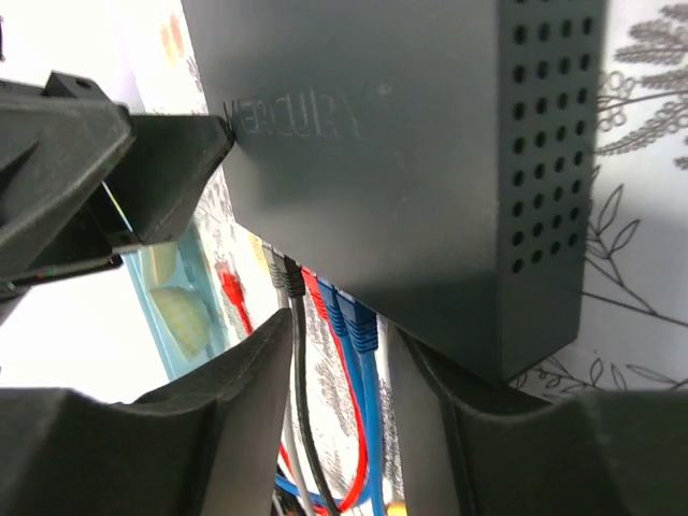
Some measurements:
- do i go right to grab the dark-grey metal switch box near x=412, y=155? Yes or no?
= Yes.
